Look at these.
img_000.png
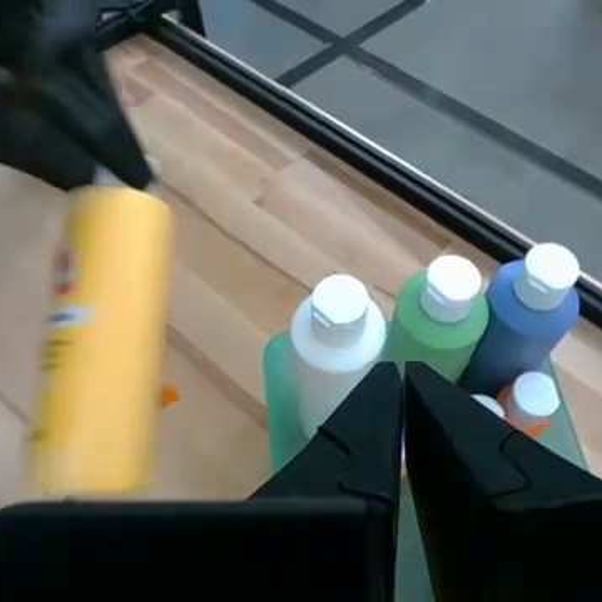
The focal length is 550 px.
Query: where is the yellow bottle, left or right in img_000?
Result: left
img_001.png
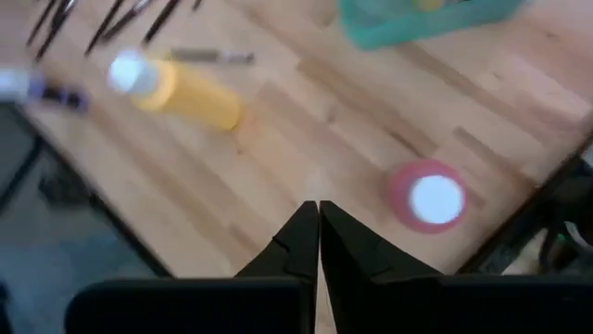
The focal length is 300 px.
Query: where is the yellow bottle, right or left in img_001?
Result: left
